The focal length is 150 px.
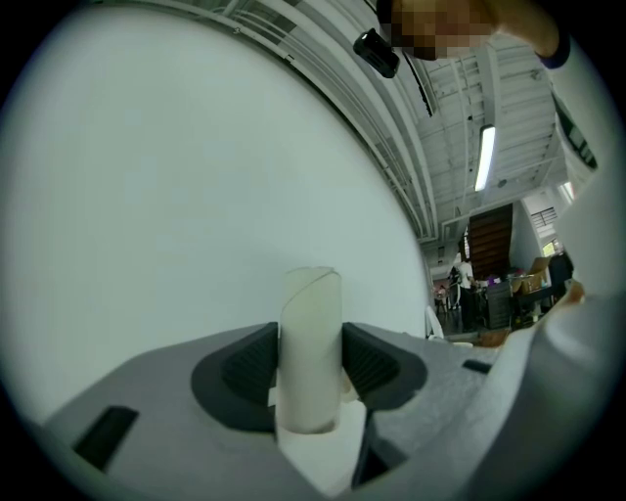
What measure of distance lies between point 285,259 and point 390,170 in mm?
1733

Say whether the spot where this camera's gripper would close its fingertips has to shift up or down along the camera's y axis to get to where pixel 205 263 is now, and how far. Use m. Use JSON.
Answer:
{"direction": "up", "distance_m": 0.035}

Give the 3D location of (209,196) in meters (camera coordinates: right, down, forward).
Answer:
(-0.168, -0.089, 0.204)

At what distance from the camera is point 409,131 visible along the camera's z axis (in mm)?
990

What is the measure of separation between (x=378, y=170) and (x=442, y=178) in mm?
1476

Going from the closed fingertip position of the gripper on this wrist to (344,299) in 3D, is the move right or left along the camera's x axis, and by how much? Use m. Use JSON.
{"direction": "right", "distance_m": 0.080}

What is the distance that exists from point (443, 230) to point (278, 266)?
441.9cm

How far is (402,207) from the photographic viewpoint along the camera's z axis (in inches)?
82.22

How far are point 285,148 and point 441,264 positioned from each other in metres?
6.961

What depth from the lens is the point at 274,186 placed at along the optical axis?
0.309 metres

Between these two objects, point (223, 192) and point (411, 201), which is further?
point (411, 201)

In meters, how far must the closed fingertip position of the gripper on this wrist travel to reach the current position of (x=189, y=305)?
0.176

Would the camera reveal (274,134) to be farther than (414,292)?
No

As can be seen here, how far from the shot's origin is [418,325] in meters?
1.259

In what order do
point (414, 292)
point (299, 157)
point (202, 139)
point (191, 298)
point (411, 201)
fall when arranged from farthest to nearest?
1. point (411, 201)
2. point (414, 292)
3. point (299, 157)
4. point (202, 139)
5. point (191, 298)

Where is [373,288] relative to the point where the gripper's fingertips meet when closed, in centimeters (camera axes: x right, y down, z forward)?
(22.9, 9.5, 44.1)

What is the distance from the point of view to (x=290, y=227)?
316 millimetres

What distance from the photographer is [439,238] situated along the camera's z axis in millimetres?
3436

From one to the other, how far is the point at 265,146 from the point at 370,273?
0.547 m

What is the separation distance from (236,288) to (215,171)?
20.6cm

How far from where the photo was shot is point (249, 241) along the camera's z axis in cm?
24.1

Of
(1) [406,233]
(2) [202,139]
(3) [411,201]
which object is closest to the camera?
(2) [202,139]

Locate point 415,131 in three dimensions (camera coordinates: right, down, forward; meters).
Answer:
(0.939, -1.098, 0.975)

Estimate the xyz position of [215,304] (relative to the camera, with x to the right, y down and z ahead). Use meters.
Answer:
(-0.137, 0.076, 0.179)

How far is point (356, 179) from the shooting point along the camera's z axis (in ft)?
2.423

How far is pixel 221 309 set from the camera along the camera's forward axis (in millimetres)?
183

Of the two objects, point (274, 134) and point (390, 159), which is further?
point (390, 159)
